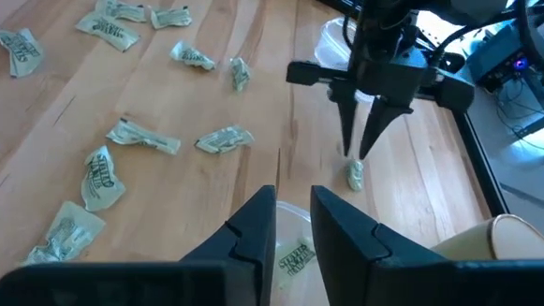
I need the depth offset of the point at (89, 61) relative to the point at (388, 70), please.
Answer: by 46 millimeters
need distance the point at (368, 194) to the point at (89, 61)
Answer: Around 345 millimeters, point to point.
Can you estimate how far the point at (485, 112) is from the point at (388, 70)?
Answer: Around 3222 millimeters, point to point.
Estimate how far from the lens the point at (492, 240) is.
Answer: I'd estimate 239 millimeters.
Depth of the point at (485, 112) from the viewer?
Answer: 2843 millimeters or so.
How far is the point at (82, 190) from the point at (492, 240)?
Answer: approx 326 millimeters
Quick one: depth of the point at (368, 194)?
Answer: Looks like 377 millimeters.
